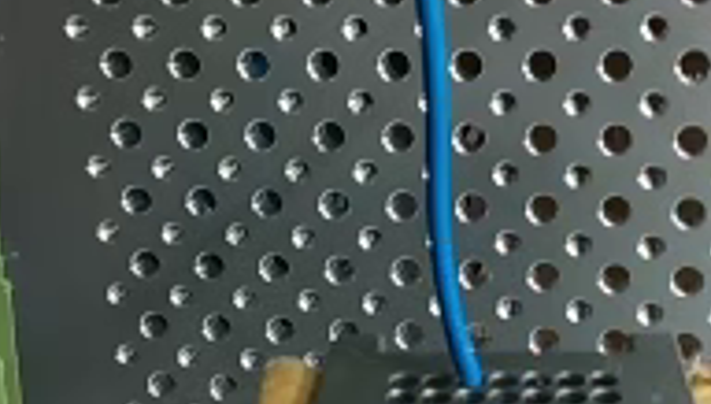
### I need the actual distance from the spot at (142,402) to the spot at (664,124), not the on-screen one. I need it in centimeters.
18.2 centimeters or so.

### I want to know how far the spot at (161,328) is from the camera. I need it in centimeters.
Close to 35.0 centimeters.

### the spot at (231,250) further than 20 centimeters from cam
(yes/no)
yes

